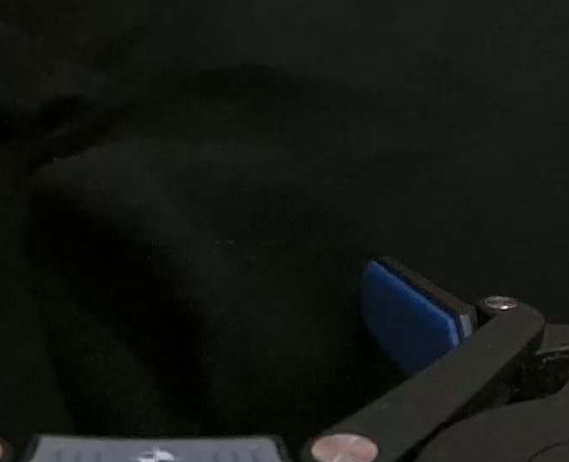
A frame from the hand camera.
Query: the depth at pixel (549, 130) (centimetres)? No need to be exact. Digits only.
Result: 24
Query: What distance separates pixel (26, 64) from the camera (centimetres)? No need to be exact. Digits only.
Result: 17
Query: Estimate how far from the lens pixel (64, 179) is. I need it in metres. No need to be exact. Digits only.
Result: 0.15
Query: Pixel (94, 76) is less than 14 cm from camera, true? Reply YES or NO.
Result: NO
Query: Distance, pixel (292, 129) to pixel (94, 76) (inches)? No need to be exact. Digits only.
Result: 3
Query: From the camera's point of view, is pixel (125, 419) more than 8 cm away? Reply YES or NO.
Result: YES
